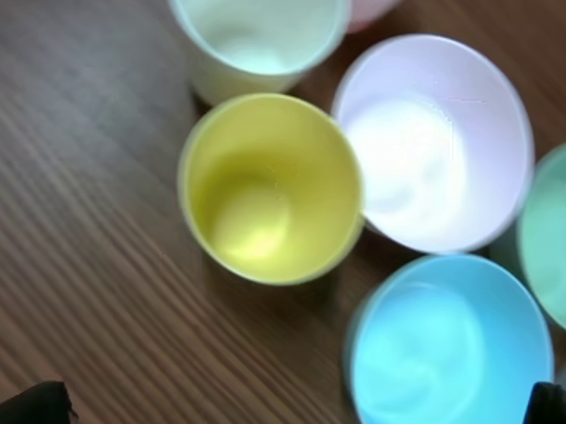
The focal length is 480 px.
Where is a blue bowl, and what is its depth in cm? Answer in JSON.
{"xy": [448, 345], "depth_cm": 29.2}
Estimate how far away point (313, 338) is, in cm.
27.5
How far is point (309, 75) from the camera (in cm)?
28.8
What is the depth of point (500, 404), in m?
0.275
